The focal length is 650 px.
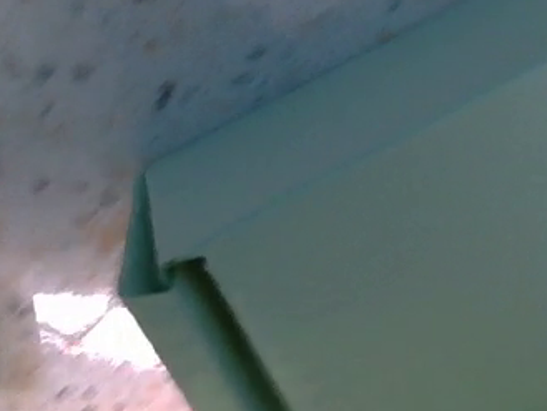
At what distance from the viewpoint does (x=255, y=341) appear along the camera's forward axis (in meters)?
0.075

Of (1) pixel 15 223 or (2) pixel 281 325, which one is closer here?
(2) pixel 281 325

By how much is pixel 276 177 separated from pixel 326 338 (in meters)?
0.020

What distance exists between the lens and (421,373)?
0.082m

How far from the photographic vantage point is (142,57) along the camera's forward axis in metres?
0.096

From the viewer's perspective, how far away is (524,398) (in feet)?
0.287

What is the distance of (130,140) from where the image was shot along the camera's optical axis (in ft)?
0.325

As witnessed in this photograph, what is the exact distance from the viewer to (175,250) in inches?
2.79

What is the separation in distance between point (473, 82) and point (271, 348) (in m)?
0.039

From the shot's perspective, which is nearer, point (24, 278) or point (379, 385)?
point (379, 385)

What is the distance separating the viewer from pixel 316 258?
0.074m

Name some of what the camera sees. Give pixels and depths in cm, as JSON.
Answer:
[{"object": "box", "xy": [489, 278], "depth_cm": 8.0}]

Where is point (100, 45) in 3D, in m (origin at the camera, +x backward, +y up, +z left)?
(-0.094, 0.023, 0.025)

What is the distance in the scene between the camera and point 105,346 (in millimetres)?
109

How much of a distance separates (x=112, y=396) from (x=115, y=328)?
1.4 cm

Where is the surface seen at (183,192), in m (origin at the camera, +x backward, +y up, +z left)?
(-0.085, 0.002, 0.012)
